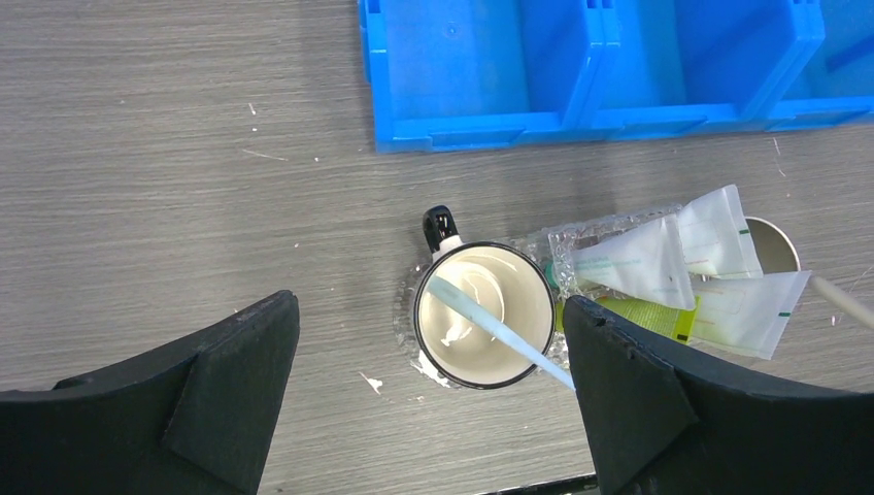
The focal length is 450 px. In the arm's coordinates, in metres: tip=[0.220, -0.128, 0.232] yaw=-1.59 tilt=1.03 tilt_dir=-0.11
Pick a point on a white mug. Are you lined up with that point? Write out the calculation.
White mug: pixel (486, 268)
Where the gripper would land if lowered vertically: (395, 312)
Error right in the picture: about 0.052 m
Error up in the picture: about 0.026 m
Picture right, in the arm's axes = (cos(yaw), sin(yaw)) = (cos(-1.59), sin(-1.59)) = (-0.019, -1.000)
Picture up, in the arm's axes = (-sin(yaw), cos(yaw)) = (1.000, -0.019)
Move = error right * picture right + error up * picture up = 0.052 * (-0.019, -1.000) + 0.026 * (1.000, -0.019) = (0.025, -0.052) m
Target = tip + move = (0.220, -0.128) + (0.025, -0.052) = (0.245, -0.180) m
Distance to move = sqrt(0.025^2 + (-0.052)^2) = 0.058 m
Lined up (within 0.02 m)? 0.058 >= 0.02, so no
